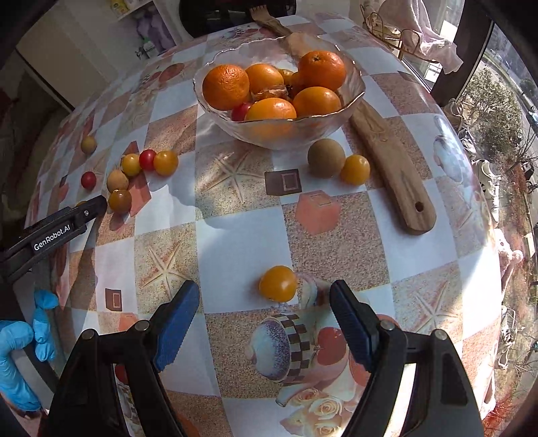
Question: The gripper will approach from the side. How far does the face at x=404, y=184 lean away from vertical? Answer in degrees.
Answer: 88

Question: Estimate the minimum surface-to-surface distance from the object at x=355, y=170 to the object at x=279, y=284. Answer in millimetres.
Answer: 70

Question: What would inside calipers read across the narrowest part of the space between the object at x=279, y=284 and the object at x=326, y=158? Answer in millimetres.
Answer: 62

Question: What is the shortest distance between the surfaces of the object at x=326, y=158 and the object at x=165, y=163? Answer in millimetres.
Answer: 106

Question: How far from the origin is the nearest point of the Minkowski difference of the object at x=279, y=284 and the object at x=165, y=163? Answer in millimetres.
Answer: 113

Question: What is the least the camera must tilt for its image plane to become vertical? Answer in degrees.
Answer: 71

